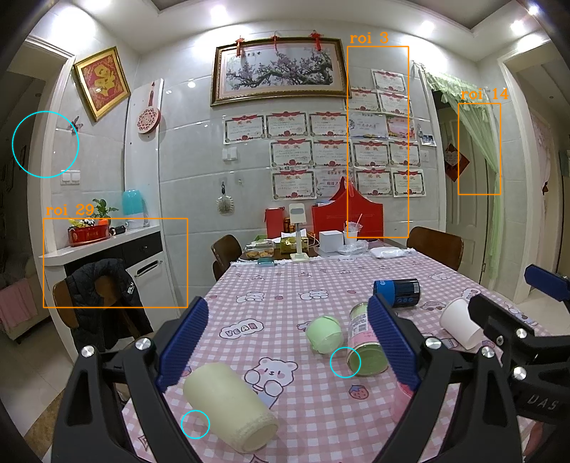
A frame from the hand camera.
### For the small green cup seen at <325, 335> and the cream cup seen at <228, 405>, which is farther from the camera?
The small green cup

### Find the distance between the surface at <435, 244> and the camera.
35.5 inches

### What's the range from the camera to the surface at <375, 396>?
9.0 inches

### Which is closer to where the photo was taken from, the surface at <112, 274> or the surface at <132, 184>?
The surface at <112, 274>

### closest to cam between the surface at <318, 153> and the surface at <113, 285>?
The surface at <113, 285>

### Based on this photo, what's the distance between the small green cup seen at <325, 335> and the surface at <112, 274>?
36.8 inches

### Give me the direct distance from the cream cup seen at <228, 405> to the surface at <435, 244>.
42.7 inches

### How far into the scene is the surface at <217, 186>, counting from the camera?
54.5 inches

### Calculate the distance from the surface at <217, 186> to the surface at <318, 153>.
27.7 inches

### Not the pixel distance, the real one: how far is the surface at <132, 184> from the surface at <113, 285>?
37.1 inches

